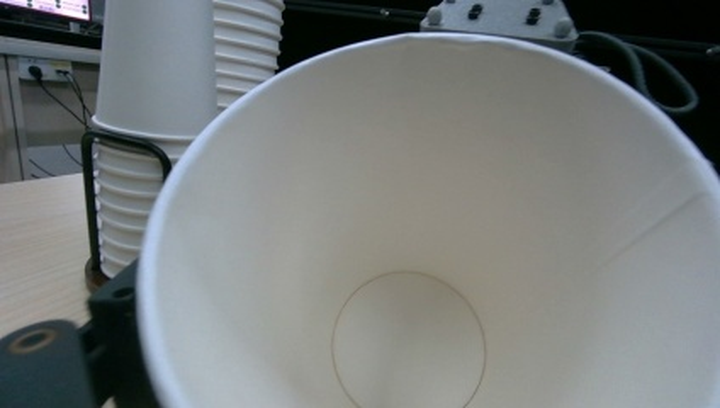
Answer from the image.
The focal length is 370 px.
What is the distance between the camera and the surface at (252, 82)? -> 30.0 cm
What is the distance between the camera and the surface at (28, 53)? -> 100.3 cm
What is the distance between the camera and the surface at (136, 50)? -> 22.7 cm
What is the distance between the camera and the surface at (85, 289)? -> 27.6 cm
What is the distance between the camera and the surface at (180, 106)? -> 24.3 cm
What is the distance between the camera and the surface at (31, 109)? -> 107.6 cm
